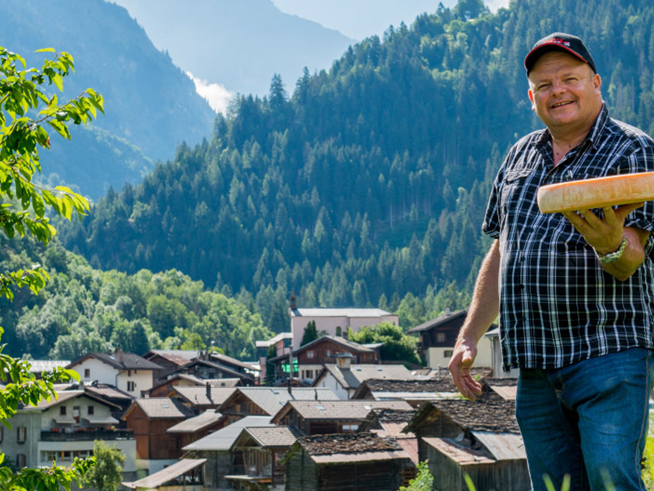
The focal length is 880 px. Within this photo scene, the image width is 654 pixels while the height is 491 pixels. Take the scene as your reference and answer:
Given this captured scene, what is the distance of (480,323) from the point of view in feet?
13.0

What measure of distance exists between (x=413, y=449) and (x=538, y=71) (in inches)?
1694

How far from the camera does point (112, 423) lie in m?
66.8

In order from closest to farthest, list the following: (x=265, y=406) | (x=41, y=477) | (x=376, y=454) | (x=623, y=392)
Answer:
(x=623, y=392), (x=41, y=477), (x=376, y=454), (x=265, y=406)

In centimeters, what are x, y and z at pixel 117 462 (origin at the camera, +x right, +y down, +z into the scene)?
(-1402, 1450, 6018)

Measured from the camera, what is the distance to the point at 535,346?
3402 millimetres

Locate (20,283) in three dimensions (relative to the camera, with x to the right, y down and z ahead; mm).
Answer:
(-3102, 380, 9027)

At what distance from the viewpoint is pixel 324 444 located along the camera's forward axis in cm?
4468

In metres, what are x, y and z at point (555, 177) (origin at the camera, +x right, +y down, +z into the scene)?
(0.93, -0.27, 3.56)

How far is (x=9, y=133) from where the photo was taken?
7.16 metres

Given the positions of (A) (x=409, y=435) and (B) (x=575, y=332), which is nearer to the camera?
(B) (x=575, y=332)

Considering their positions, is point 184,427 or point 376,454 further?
point 184,427

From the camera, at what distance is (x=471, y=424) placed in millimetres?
41618

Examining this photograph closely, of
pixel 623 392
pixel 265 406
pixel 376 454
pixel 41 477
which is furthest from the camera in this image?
pixel 265 406

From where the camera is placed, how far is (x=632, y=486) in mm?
2913

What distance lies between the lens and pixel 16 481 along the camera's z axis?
8308 mm

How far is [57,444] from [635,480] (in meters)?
64.5

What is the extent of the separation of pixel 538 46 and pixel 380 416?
158 ft

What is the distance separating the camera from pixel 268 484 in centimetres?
5255

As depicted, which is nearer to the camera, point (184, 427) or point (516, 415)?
point (516, 415)

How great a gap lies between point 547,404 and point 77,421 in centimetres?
6652

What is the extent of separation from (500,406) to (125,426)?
33635 millimetres

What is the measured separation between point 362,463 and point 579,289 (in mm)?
42100
